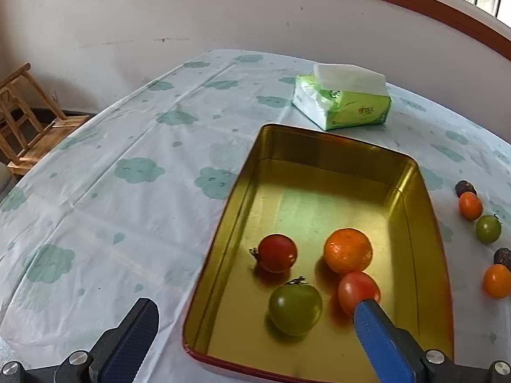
- Does the red tomato at pixel (357, 286) need to be pushed right or left to be horizontally centred in the photo?
- left
- With an aperture of 2.3 cm, is the gripper wide enough for the green tomato at pixel (296, 302)?
- no
- With the dark brown fruit at pixel (461, 187) as the reference, is the green tomato at pixel (296, 302) down or up on screen?
- down
- If the green tomato at pixel (296, 302) stays put, which way does the dark brown fruit at pixel (461, 187) go to reach it, right or left?
- left
- Does the dark brown fruit at pixel (461, 187) need to move down or up in the image so that it reaches the red tomato at pixel (357, 286)?
- down
